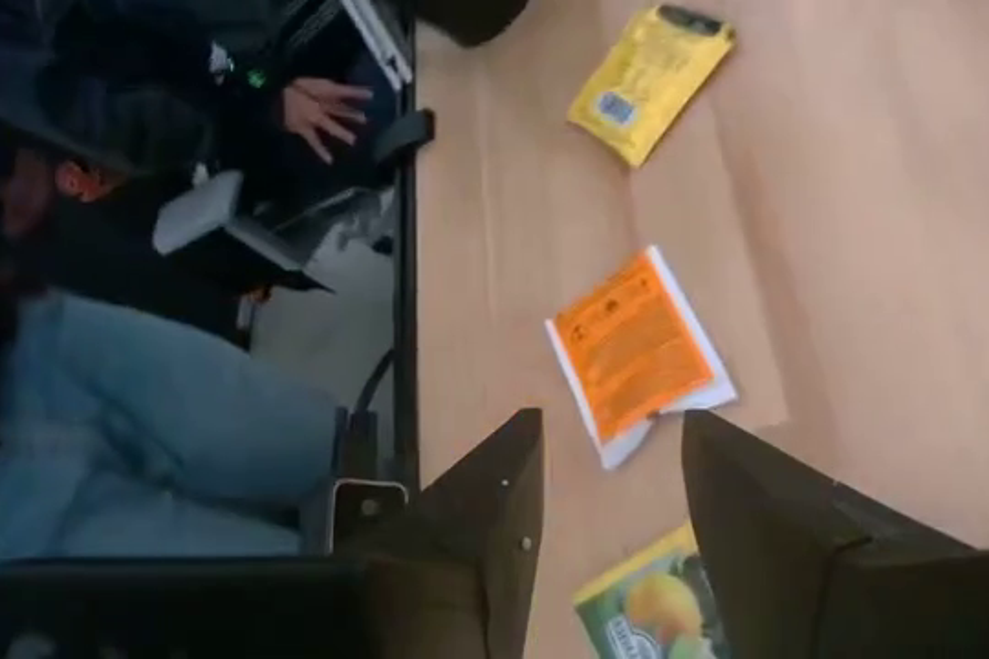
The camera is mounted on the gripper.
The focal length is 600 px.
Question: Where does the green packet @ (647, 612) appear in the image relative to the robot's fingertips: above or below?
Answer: Below

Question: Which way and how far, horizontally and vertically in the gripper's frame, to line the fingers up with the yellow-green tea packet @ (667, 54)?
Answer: 3.9 centimeters right and 8.2 centimeters up

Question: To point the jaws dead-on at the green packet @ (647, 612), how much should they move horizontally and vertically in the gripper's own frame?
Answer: 2.1 centimeters right and 12.1 centimeters down

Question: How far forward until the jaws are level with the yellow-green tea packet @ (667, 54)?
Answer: Approximately 22.1 centimeters

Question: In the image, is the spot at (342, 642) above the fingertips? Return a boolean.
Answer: False

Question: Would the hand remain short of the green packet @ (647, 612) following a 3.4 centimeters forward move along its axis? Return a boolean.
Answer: True

